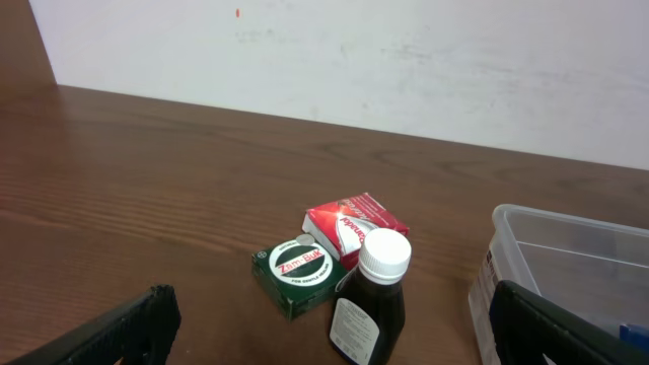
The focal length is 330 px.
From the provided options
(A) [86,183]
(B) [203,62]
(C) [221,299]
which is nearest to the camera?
(C) [221,299]

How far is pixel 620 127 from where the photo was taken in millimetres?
557

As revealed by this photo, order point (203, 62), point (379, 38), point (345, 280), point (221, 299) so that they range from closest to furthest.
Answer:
point (345, 280) < point (221, 299) < point (379, 38) < point (203, 62)

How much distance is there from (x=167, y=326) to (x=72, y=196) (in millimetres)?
367

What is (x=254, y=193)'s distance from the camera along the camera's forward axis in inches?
16.18

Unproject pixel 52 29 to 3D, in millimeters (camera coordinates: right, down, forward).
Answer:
(-469, -262, 556)

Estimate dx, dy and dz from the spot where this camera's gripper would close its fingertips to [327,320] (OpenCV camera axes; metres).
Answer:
(0.001, 0.082, 0.181)

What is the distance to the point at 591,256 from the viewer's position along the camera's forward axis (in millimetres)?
283

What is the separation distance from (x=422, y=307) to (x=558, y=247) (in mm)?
127

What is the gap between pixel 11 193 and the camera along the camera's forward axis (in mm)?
358

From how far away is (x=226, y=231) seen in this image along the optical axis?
34.9 cm

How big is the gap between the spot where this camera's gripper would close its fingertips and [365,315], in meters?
0.133

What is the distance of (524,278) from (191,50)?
1.869ft

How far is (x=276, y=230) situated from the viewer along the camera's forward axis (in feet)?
1.179

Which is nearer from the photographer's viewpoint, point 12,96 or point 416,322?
point 416,322

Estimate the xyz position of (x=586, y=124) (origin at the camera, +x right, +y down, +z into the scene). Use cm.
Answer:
(44.6, -10.2, 56.0)

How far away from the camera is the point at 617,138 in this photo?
0.569 metres

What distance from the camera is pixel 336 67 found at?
0.546 metres

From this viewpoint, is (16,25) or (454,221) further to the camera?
(16,25)

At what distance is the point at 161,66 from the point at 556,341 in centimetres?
65.0

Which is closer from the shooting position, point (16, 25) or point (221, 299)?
point (221, 299)

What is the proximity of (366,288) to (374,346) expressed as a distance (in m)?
0.049

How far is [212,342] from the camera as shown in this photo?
24.8 centimetres

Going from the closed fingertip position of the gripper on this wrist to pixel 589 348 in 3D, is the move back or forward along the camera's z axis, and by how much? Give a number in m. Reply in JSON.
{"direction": "back", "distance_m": 0.034}

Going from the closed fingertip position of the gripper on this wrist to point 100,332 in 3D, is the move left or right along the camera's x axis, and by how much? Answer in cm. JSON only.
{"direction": "left", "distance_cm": 4.4}

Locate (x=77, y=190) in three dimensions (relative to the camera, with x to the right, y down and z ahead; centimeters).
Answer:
(-28.8, 0.8, 37.6)

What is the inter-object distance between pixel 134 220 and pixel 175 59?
337 mm
